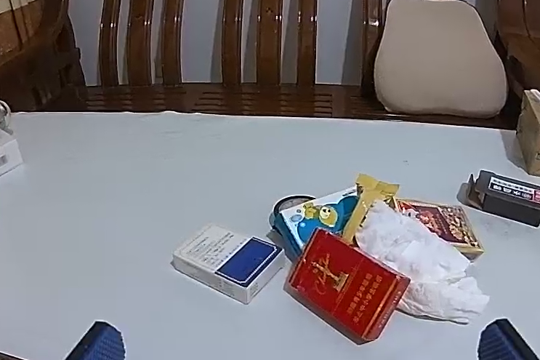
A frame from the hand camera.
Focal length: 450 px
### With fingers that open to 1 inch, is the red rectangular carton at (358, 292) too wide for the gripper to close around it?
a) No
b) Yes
b

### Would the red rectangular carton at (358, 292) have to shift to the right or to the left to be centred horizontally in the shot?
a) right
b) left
b

